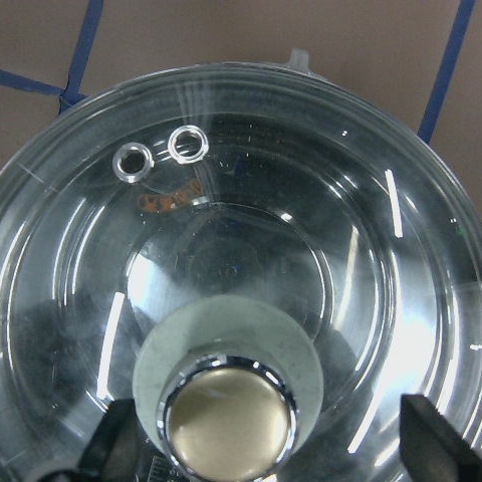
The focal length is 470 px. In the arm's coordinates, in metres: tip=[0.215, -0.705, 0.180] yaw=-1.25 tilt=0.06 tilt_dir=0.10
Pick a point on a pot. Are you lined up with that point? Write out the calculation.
Pot: at (201, 161)
Going straight down, the gripper lands at: (265, 409)
Gap right in the image ≈ -0.022 m
Gap up in the image ≈ 0.092 m
Image right, in the arm's axes = (cos(yaw), sin(yaw)) = (cos(-1.25), sin(-1.25)) = (0.315, -0.949)
Image up, in the arm's axes = (-sin(yaw), cos(yaw)) = (0.949, 0.315)
Move = gap right × image right + gap up × image up = -0.022 × (0.315, -0.949) + 0.092 × (0.949, 0.315) = (0.080, 0.050) m
New position = tip + move = (0.215, -0.705) + (0.080, 0.050) = (0.295, -0.655) m
Distance to move = √(0.080² + 0.050²) = 0.094 m
Lined up (within 0.02 m)? 0.094 ≥ 0.02, so no
